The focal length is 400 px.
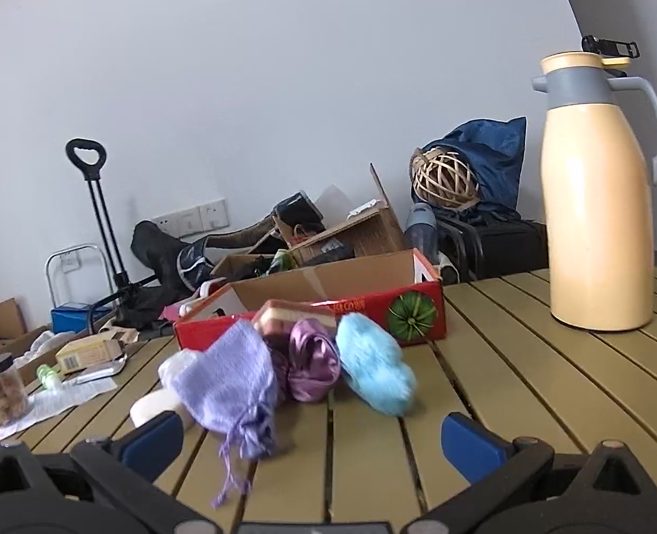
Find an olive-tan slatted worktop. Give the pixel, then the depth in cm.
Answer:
[498,363], 36.5 cm

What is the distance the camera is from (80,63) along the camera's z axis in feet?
3.78

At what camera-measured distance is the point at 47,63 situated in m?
1.15

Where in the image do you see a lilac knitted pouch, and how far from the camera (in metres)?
[229, 385], 0.345 metres

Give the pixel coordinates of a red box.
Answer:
[365,307]

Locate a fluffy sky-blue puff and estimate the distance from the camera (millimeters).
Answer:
(374, 369), 306 millimeters

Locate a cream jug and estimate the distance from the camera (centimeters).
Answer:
(598, 193), 34.7 centimeters

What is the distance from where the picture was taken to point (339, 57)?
1161mm

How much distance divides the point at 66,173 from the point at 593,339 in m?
1.59

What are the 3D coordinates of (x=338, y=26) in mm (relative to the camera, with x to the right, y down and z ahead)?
(38, -805, 1142)

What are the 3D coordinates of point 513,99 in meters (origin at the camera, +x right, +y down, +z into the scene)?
(0.623, -0.584, 1.155)

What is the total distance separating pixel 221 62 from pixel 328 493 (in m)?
1.30

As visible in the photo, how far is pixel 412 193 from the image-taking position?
1.20 metres

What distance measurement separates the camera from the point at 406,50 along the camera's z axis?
3.774ft

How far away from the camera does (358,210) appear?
42.07 inches

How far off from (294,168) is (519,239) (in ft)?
2.31

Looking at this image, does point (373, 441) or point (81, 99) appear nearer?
point (373, 441)

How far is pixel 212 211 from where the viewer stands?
4.089 ft

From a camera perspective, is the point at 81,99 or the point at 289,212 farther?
the point at 81,99

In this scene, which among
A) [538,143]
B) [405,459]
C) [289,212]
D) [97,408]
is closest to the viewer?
[405,459]

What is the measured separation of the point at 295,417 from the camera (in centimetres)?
34.2

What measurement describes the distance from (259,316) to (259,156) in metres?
0.94
